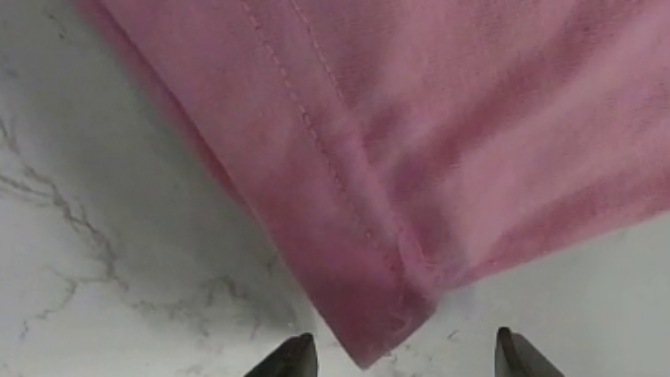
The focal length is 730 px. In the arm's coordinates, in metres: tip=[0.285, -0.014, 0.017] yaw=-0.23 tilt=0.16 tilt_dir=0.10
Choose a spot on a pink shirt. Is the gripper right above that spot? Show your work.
Pink shirt: at (584, 32)
Going straight down, the gripper lands at: (400, 346)
Gap right in the image ~ 0.029 m
Gap up in the image ~ 0.065 m
Image right, in the arm's axes = (cos(yaw), sin(yaw)) = (cos(-0.23), sin(-0.23)) = (0.974, -0.228)
Image up, in the arm's axes = (-sin(yaw), cos(yaw)) = (0.228, 0.974)
Move = gap right * image right + gap up * image up = 0.029 * (0.974, -0.228) + 0.065 * (0.228, 0.974) = (0.043, 0.057) m
Target = tip + move = (0.285, -0.014) + (0.043, 0.057) = (0.328, 0.043) m
Length of the move = sqrt(0.043**2 + 0.057**2) = 0.071 m
Lined up (within 0.02 m)? 0.071 >= 0.02, so no
